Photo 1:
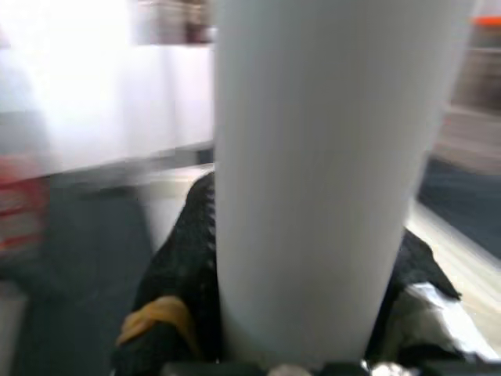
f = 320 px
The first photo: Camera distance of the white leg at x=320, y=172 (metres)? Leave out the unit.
0.056
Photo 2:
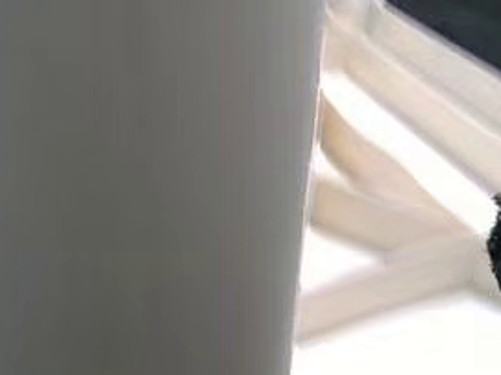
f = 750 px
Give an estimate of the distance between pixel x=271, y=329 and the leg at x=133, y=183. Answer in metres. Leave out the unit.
0.020
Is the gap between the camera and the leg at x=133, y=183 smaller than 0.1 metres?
Yes.
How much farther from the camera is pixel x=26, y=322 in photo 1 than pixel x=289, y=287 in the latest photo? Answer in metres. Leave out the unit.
0.325
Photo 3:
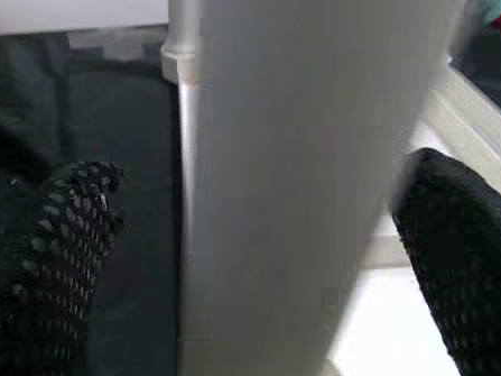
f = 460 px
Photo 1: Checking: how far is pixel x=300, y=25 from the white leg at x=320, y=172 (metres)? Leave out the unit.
0.024
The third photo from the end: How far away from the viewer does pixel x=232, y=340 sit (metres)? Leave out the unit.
0.061
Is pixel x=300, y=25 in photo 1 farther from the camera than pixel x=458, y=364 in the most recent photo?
No.
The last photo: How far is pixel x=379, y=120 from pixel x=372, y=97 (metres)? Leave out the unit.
0.004
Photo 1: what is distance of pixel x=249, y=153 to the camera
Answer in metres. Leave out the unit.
0.059
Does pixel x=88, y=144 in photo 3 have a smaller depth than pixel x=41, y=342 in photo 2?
No.
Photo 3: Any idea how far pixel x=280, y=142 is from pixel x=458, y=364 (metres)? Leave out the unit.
0.047
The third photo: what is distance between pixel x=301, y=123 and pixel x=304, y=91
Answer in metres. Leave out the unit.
0.005
